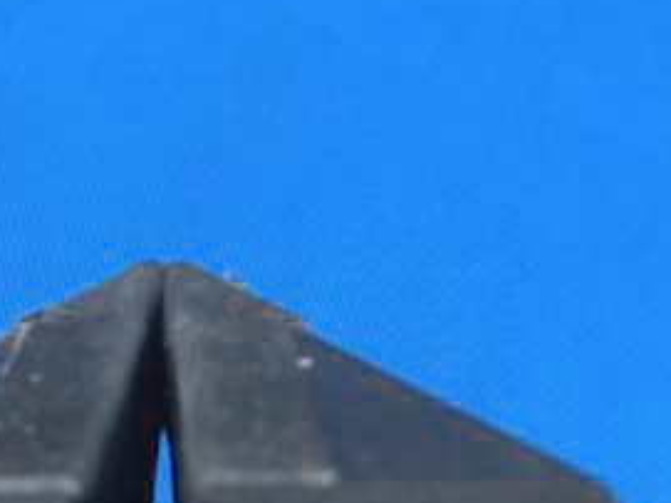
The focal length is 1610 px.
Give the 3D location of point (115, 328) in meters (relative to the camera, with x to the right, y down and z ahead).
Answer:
(-0.018, 0.006, 0.131)

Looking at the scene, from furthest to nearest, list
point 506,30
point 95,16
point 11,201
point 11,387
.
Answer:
1. point 506,30
2. point 95,16
3. point 11,201
4. point 11,387

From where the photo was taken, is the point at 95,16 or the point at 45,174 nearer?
the point at 45,174

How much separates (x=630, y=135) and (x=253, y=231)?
0.09m

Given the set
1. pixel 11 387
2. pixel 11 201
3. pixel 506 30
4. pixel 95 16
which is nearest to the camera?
pixel 11 387

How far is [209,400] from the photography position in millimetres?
113

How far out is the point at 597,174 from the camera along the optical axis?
0.32 metres

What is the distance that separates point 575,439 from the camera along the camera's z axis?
0.28 metres

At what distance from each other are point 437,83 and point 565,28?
0.04 meters

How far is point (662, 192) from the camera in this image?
0.32 m

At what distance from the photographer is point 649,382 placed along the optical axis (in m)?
0.29

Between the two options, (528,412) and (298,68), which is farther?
(298,68)

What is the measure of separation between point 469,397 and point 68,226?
74 millimetres

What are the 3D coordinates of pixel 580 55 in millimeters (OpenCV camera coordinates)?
(51, -41, 340)

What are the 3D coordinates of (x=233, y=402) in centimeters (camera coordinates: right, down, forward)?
(-0.7, 1.0, 11.1)

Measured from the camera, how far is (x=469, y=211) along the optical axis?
0.30 metres

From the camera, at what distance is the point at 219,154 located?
0.29 metres

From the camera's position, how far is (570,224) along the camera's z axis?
309 mm

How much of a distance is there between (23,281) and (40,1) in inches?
2.65

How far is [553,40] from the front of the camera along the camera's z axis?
34.1 cm

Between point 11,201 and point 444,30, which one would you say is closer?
point 11,201

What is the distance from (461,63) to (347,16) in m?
0.03

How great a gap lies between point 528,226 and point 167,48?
0.249 ft
